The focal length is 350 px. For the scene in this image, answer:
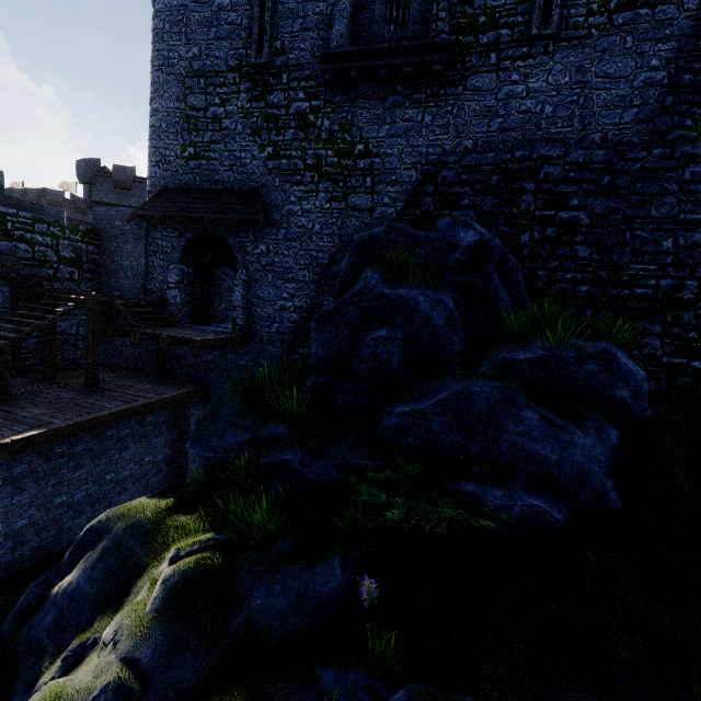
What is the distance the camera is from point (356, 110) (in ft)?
39.2

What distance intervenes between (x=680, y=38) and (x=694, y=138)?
108 inches

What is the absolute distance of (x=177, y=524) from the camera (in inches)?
278

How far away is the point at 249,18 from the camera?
41.8 ft

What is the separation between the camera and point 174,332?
12258 mm

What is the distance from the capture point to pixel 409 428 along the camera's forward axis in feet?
23.7

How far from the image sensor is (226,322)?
18422 millimetres

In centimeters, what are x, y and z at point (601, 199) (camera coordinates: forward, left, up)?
(978, -701, 420)

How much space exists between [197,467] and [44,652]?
8543 millimetres

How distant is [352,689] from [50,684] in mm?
4529

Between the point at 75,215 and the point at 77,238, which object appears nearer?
the point at 77,238

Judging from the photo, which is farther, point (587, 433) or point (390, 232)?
point (390, 232)

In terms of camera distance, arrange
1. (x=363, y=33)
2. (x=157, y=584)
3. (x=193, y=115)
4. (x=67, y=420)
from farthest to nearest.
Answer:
(x=193, y=115)
(x=363, y=33)
(x=67, y=420)
(x=157, y=584)

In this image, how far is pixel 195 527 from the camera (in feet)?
21.6

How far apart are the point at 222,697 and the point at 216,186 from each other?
48.4 ft

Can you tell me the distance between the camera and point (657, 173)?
9453 mm

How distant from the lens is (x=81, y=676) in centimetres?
555

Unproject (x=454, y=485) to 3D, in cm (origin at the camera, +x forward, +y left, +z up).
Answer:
(648, -191, -250)

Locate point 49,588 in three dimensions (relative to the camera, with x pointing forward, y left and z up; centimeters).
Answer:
(716, 614, -487)

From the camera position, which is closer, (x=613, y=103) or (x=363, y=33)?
(x=613, y=103)

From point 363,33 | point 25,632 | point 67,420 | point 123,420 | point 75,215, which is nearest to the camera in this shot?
point 25,632

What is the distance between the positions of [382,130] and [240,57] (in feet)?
20.8

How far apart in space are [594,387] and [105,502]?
14.2m
